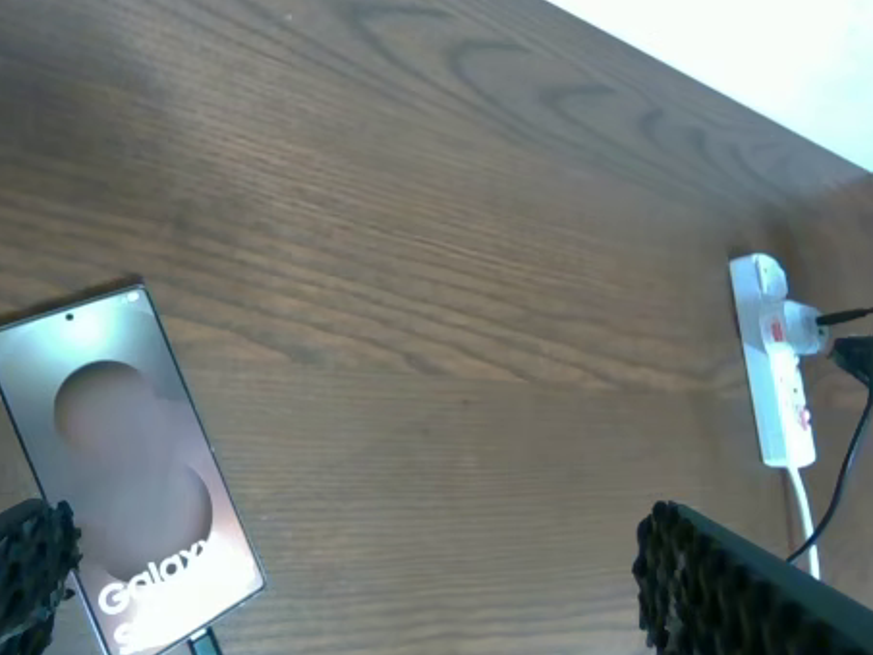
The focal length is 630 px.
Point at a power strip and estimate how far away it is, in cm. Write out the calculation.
Location: (781, 333)
Edges: (770, 257), (806, 464)
Apparent size = sqrt((806 - 770)^2 + (464 - 257)^2) = 210 px
True size ≈ 20.1 cm
Depth = focal length * true size / apparent size = 630 * 20.1 / 210 = 60.3 cm
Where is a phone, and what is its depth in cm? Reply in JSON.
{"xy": [80, 360], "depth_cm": 28.7}
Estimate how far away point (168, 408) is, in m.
0.303
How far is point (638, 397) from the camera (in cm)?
51.2
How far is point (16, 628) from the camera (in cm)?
8.7
